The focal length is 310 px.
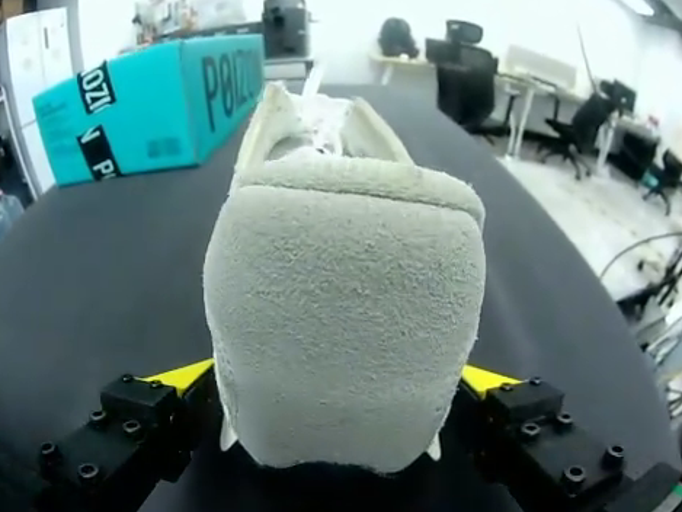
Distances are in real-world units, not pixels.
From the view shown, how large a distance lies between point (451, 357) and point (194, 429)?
77 millimetres

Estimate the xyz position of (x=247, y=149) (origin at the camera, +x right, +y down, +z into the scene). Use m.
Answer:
(-0.037, -0.042, 0.113)

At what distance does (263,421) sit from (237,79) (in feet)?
1.678

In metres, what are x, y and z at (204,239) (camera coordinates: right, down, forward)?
(-0.106, -0.013, 0.223)

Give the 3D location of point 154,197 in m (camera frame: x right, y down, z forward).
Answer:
(-0.197, -0.062, 0.279)

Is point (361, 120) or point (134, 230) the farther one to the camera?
point (134, 230)

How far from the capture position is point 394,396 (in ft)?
0.206

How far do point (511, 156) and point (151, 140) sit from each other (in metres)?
2.986

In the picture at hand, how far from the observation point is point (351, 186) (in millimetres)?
56

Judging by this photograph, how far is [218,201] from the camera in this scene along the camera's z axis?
0.880 ft

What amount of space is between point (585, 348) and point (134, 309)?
292 mm

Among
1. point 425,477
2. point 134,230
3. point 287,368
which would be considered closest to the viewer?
point 287,368

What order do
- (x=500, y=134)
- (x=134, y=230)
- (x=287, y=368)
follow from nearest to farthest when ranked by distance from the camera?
(x=287, y=368) < (x=134, y=230) < (x=500, y=134)

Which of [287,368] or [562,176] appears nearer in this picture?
[287,368]

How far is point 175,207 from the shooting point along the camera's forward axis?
262 millimetres

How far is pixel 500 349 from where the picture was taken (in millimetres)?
149

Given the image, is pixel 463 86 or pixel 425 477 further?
pixel 463 86

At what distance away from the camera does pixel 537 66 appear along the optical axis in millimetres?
2460

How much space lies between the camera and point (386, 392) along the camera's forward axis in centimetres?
6.2

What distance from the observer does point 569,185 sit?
2.199m

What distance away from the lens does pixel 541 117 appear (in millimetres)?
2656

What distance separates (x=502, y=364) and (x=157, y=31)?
371.4cm

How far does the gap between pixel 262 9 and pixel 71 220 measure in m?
2.773
